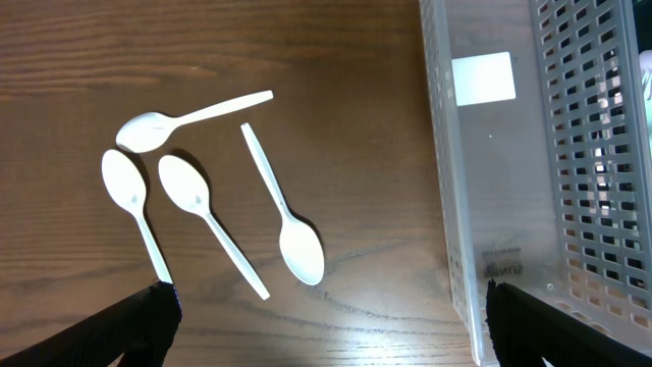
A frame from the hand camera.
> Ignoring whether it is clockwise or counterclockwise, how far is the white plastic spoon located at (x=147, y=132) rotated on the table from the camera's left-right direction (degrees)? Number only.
17
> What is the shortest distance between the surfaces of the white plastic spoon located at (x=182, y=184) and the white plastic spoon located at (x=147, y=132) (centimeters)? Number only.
1.5
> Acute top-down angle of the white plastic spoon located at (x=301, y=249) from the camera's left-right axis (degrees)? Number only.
61
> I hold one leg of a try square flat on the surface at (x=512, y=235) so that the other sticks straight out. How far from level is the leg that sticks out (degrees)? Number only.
90
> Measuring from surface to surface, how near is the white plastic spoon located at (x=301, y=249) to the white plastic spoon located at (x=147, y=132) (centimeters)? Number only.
1.4
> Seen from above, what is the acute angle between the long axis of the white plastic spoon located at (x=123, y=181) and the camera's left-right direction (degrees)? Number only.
65
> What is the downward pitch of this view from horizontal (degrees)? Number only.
86
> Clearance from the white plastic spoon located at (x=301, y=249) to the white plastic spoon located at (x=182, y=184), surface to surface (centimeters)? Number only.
3.5
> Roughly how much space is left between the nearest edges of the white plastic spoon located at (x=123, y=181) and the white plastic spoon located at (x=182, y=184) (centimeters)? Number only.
1.9
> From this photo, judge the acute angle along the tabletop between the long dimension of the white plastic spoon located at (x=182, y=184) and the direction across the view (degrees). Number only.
47
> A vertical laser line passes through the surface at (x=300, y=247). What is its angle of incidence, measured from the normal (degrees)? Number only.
7
